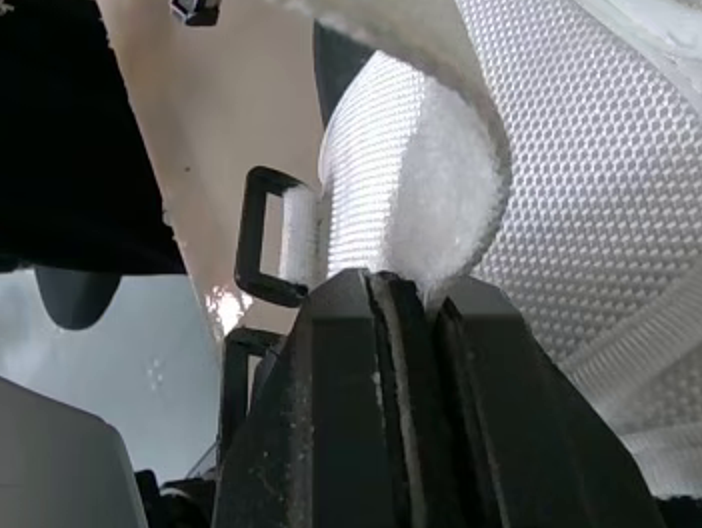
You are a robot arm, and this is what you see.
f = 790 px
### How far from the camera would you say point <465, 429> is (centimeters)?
6.4 cm.

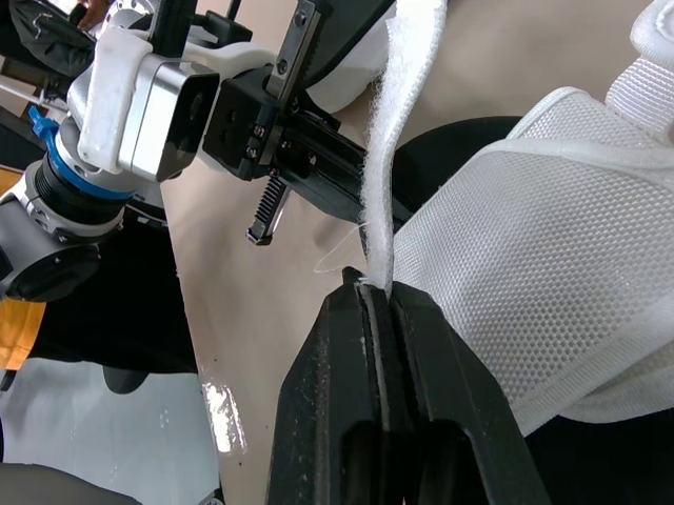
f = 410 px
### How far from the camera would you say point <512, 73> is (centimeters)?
18.4 cm.

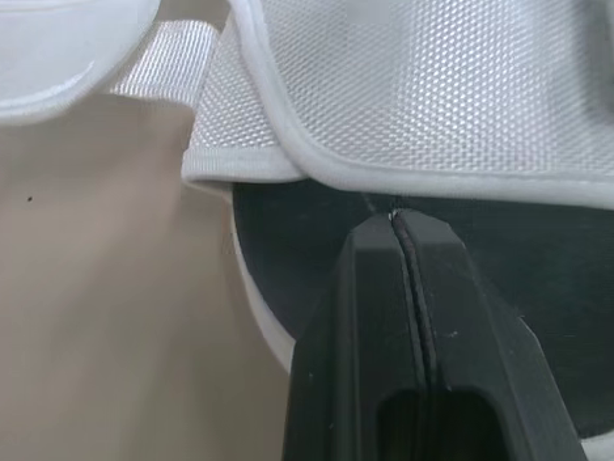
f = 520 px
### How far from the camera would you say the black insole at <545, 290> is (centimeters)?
9.8 cm.

